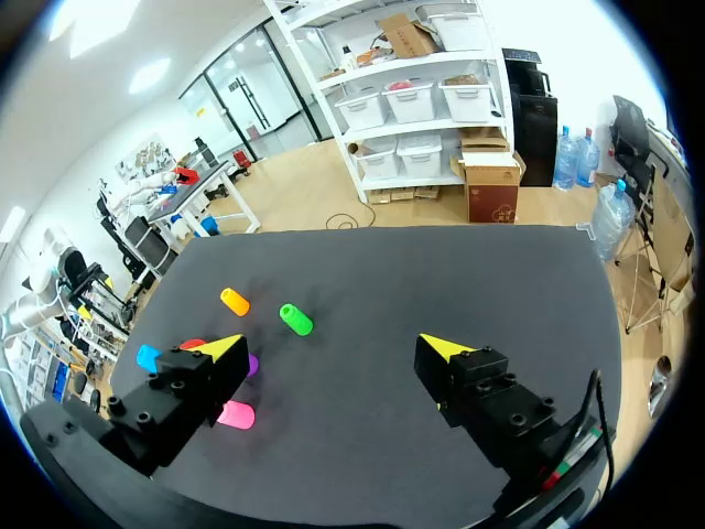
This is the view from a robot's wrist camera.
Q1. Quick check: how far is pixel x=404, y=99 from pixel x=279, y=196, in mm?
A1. I'd say 1749 mm.

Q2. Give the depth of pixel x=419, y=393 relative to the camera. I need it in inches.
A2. It's 8.8 in away.

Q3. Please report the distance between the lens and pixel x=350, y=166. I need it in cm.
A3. Close to 161.9 cm.

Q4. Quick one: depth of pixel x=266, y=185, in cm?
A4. Approximately 289.8 cm.

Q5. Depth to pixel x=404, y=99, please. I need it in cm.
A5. Roughly 112.9 cm.

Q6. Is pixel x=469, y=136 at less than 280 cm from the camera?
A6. yes

